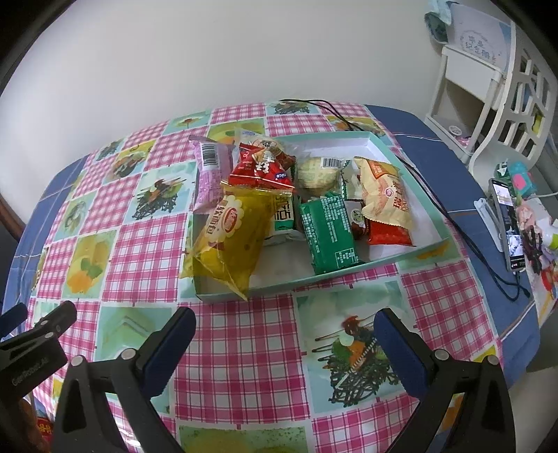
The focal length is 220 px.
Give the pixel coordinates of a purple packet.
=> (209, 174)
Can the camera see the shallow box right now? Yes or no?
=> Yes.
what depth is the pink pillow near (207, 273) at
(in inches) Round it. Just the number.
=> Not in frame.
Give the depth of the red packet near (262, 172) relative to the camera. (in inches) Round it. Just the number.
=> 9
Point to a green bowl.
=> Not in view.
